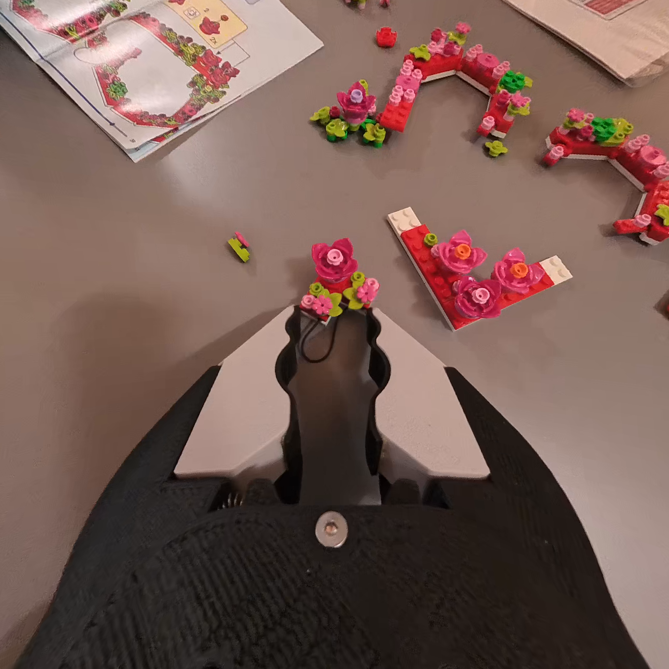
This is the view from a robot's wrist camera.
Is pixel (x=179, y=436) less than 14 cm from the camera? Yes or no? Yes
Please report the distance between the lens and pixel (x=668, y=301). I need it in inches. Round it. 6 in
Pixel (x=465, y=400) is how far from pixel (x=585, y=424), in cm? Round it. 11 cm
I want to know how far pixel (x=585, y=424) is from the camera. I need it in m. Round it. 0.14 m
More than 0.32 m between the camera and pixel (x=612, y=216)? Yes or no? No
